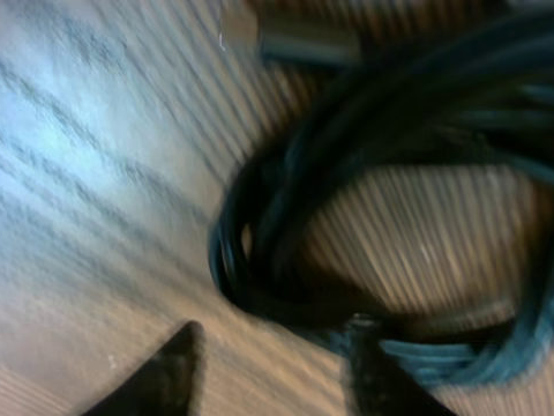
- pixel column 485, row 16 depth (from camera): 3.1 inches.
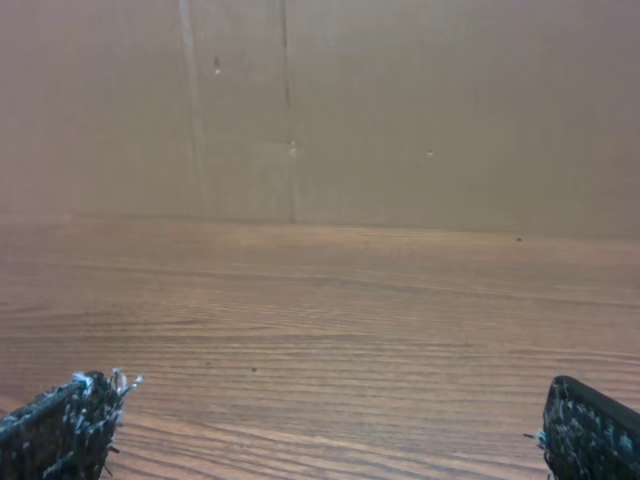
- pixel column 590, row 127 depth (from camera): 20.7 inches.
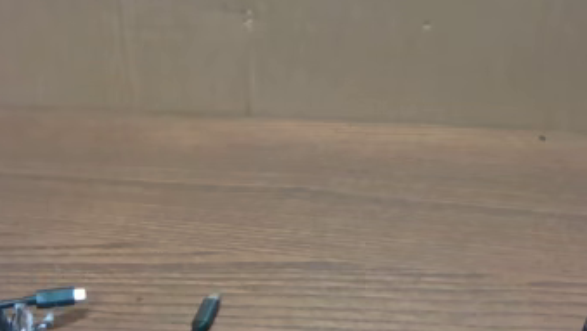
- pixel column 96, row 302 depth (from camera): 15.2 inches.
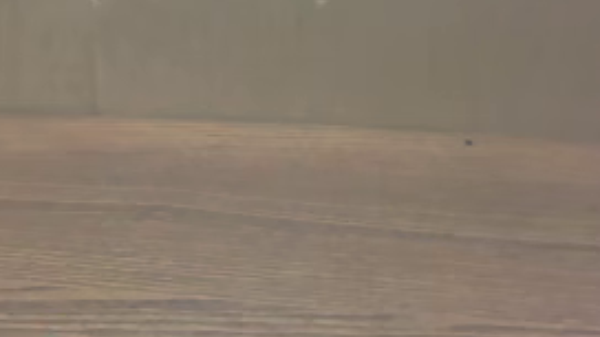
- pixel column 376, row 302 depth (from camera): 16.7 inches.
